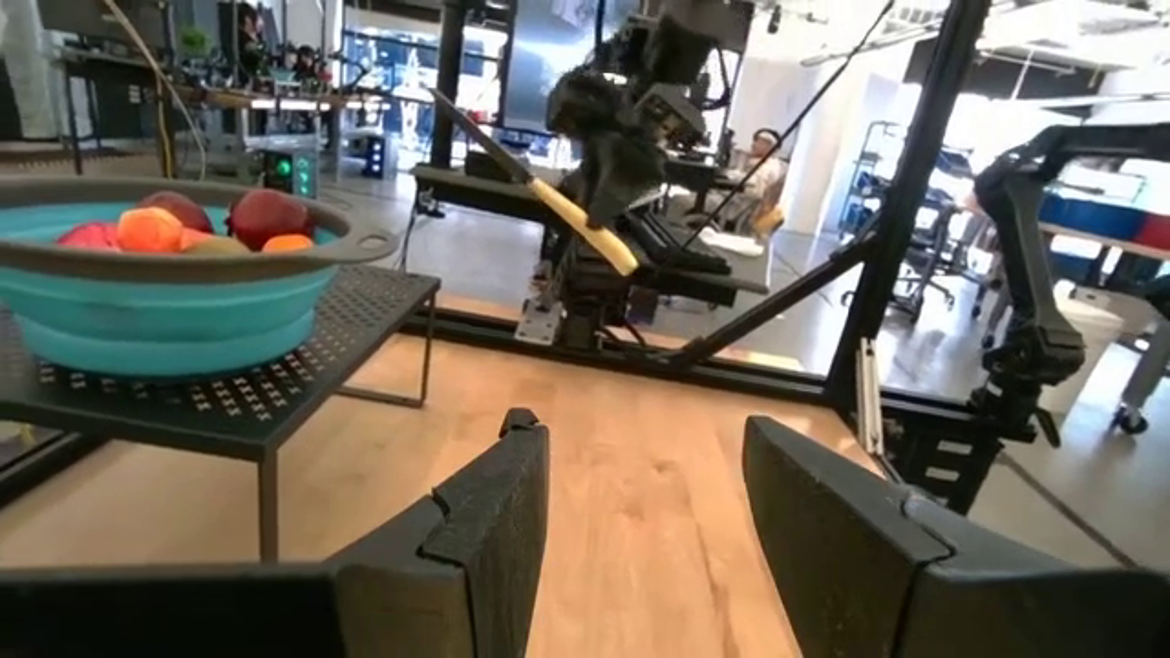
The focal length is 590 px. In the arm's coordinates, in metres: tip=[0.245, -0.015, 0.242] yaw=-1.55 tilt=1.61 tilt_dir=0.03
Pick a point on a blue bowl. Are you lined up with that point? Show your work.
Blue bowl: at (123, 313)
Spot straight below the gripper: below the picture
Offset right in the picture ≈ -0.220 m
Offset up in the picture ≈ 0.162 m
Picture right, in the arm's axes = (cos(yaw), sin(yaw)) = (cos(-1.55), sin(-1.55)) = (0.021, -1.000)
Picture up, in the arm's axes = (-sin(yaw), cos(yaw)) = (1.000, 0.021)
Move = offset right × picture right + offset up × picture up = -0.220 × (0.021, -1.000) + 0.162 × (1.000, 0.021) = (0.157, 0.223) m
Goal = tip + move = (0.245, -0.015) + (0.157, 0.223) = (0.402, 0.208) m
Distance to move = √(0.157² + 0.223²) = 0.273 m
Lined up (within 0.02 m)? 0.273 ≥ 0.02, so no
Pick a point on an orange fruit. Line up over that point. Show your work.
Orange fruit: at (148, 225)
Spot straight below the gripper: below the picture
Offset right in the picture ≈ -0.233 m
Offset up in the picture ≈ 0.200 m
Picture right, in the arm's axes = (cos(yaw), sin(yaw)) = (cos(-1.55), sin(-1.55)) = (0.021, -1.000)
Picture up, in the arm's axes = (-sin(yaw), cos(yaw)) = (1.000, 0.021)
Move = offset right × picture right + offset up × picture up = -0.233 × (0.021, -1.000) + 0.200 × (1.000, 0.021) = (0.195, 0.237) m
Goal = tip + move = (0.245, -0.015) + (0.195, 0.237) = (0.440, 0.222) m
Distance to move = √(0.195² + 0.237²) = 0.307 m
Lined up before moving (within 0.02 m)? 0.307 ≥ 0.02, so no
